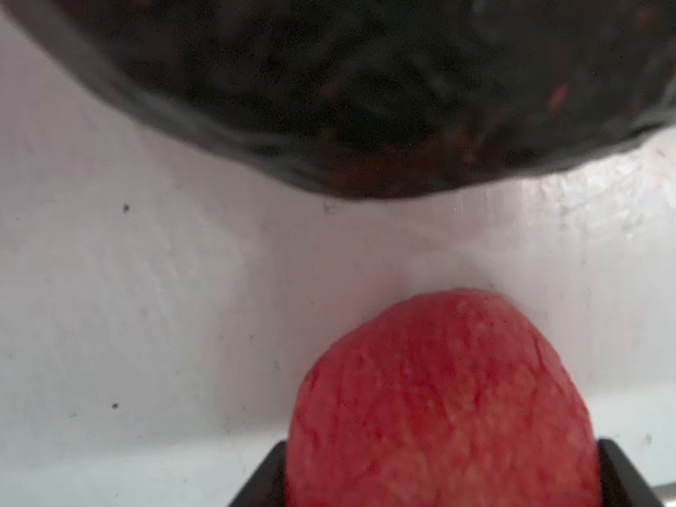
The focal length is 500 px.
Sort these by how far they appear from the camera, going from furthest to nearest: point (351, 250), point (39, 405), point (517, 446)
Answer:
point (39, 405) → point (351, 250) → point (517, 446)

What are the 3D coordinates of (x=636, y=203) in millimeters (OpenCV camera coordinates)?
(63, -10, 95)

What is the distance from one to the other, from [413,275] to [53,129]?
7.1cm

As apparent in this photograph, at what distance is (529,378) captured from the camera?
0.08 m

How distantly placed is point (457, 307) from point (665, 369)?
0.06m

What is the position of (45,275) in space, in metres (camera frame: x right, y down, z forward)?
(-0.055, 0.003, 0.113)

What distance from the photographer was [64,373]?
123 mm

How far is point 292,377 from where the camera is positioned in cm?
12.0

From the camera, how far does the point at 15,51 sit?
0.09m

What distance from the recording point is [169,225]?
10.6 cm

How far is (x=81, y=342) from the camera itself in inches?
4.70

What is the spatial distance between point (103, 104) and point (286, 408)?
0.232 feet

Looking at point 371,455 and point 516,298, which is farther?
point 516,298

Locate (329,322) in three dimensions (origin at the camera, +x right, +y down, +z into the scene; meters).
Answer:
(-0.001, 0.013, 0.113)

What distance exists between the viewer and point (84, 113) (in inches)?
3.85

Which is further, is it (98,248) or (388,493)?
(98,248)

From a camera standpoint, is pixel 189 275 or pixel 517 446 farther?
pixel 189 275

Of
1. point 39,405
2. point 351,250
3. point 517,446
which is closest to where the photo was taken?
point 517,446

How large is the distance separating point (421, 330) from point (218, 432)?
60 millimetres

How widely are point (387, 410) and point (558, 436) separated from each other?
2.8cm

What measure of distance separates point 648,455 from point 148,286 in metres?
0.13

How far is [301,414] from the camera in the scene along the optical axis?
0.09 metres

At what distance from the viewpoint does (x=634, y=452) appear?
0.12 metres
